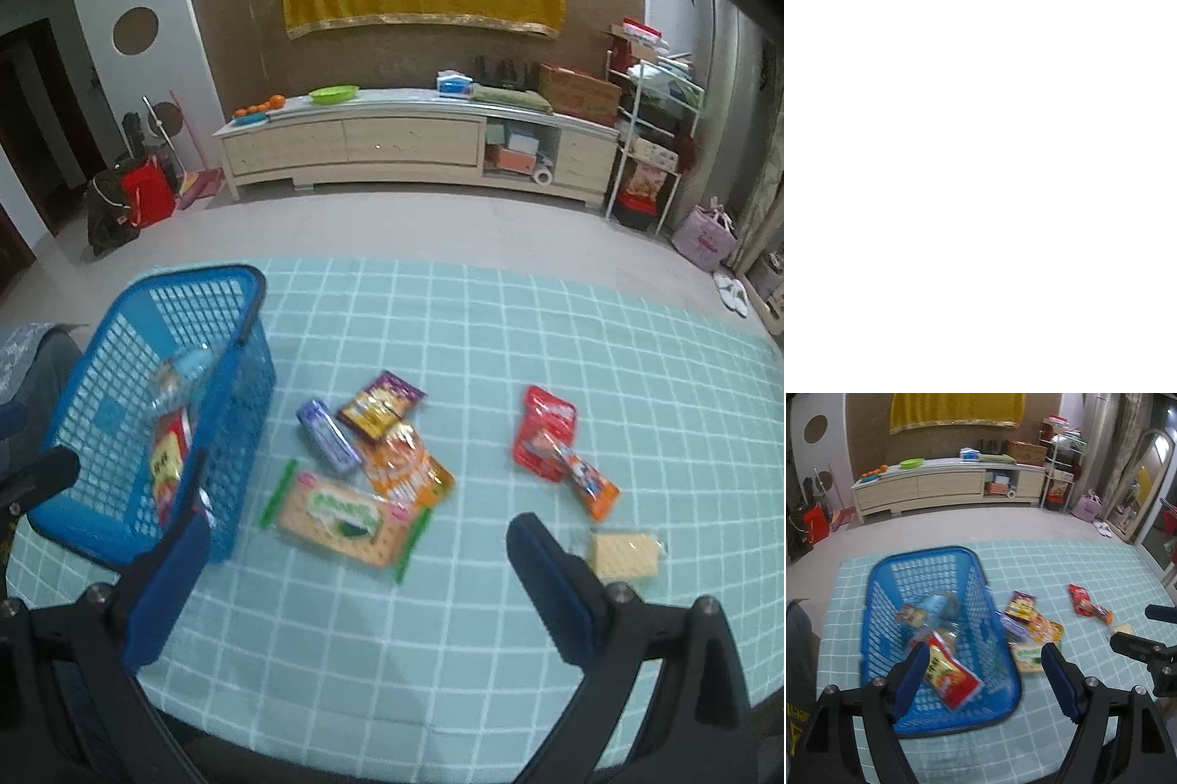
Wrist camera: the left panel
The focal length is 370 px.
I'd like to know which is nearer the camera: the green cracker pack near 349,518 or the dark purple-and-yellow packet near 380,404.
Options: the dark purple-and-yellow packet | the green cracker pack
the green cracker pack
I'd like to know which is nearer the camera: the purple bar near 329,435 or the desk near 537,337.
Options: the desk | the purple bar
the purple bar
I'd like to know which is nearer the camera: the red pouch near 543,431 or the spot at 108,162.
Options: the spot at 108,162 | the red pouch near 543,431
the red pouch near 543,431
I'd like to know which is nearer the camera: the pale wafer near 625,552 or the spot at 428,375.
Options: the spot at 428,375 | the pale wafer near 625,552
the pale wafer near 625,552
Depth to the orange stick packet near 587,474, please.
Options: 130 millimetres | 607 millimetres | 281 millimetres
281 millimetres
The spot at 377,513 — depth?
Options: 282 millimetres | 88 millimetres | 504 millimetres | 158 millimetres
282 millimetres
